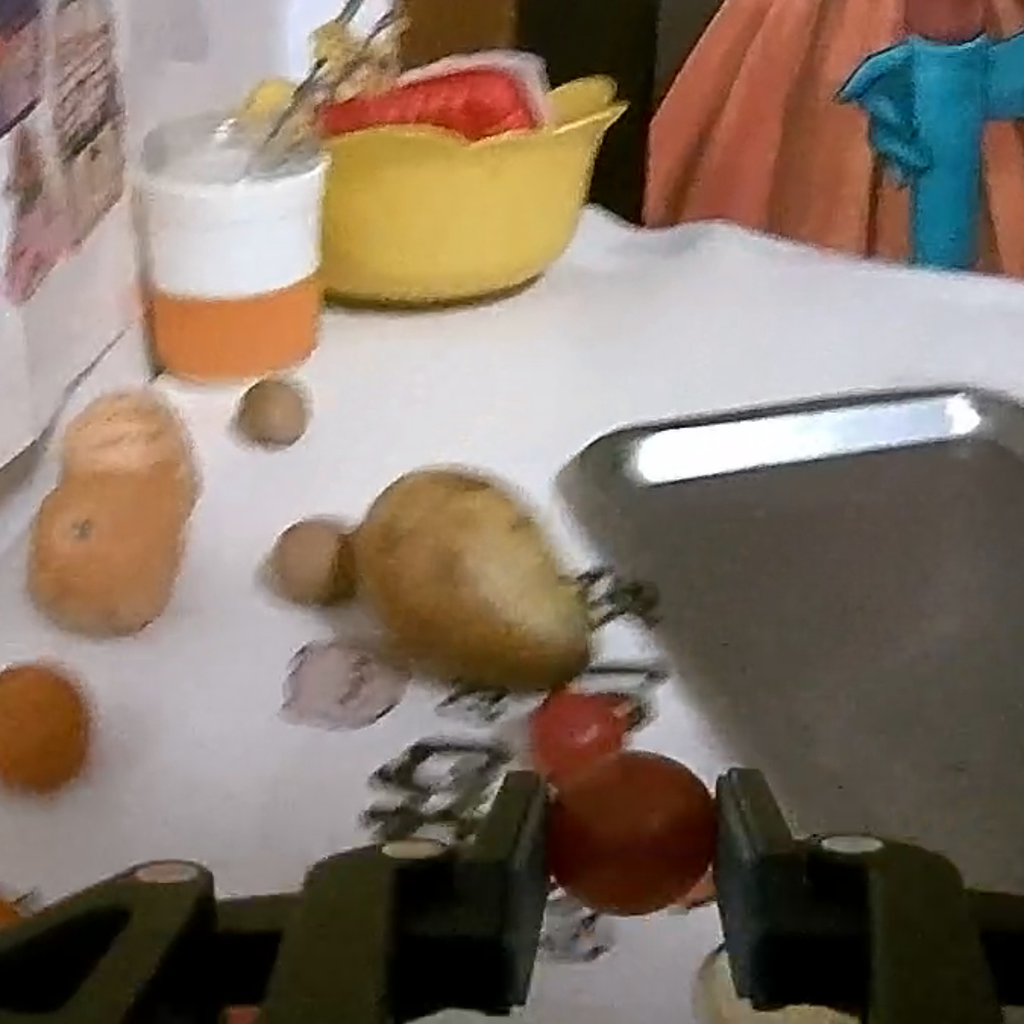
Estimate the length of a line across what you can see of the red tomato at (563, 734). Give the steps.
Real size: about 2.5 cm
Endpoints: (531, 753), (622, 701)
Apparent size = sqrt((622 - 531)^2 + (753 - 701)^2) = 105 px
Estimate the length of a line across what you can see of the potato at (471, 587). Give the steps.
Real size: about 4.9 cm
Endpoints: (393, 640), (547, 537)
Apparent size = sqrt((547 - 393)^2 + (640 - 537)^2) = 185 px
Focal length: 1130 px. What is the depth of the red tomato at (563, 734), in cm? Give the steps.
Distance from the camera = focal length * real size / apparent size = 1130 * 2.5 / 105 = 26.9 cm
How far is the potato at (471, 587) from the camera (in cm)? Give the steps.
Distance from the camera = focal length * real size / apparent size = 1130 * 4.9 / 185 = 29.9 cm
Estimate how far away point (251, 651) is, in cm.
31.0
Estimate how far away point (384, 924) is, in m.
0.089
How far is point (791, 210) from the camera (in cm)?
95.4
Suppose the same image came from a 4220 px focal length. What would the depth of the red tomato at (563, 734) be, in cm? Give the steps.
Distance from the camera = focal length * real size / apparent size = 4220 * 2.5 / 105 = 100.5 cm
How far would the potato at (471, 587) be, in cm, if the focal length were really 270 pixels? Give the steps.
Distance from the camera = focal length * real size / apparent size = 270 * 4.9 / 185 = 7.2 cm
